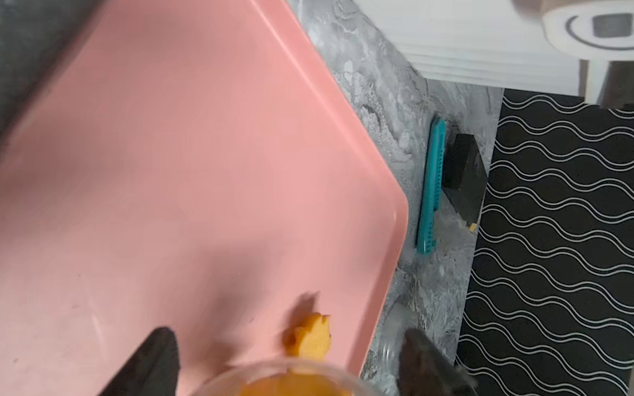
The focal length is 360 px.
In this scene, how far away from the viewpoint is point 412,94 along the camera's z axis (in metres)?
0.330

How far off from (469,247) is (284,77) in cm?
56.3

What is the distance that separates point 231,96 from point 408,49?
6.27 inches

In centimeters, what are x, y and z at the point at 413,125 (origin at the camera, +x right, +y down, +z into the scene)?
(9.1, -6.7, 34.9)

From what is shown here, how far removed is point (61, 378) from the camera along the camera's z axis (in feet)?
0.408

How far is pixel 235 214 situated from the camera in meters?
0.175

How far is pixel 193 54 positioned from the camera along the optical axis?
13.5 cm

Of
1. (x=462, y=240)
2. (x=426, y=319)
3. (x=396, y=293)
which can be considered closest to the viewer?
(x=396, y=293)

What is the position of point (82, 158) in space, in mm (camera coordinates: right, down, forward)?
(-76, -12, 111)

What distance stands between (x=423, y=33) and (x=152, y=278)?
199 mm

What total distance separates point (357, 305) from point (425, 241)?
13.5cm

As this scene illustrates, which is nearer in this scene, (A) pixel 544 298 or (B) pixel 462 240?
(B) pixel 462 240

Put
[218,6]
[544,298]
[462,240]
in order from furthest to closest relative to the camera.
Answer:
[544,298], [462,240], [218,6]

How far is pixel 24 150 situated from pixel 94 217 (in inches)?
1.16

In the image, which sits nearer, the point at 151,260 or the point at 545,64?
the point at 151,260

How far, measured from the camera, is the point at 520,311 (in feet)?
2.372

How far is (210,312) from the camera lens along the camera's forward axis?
0.176m

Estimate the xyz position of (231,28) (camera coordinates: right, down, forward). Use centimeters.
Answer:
(-3.7, -6.9, 14.6)

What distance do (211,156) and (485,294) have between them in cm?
72.7

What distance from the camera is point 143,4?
0.373ft

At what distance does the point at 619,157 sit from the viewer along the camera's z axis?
25.04 inches

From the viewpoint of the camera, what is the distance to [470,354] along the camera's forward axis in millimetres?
773

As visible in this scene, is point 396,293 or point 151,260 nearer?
point 151,260
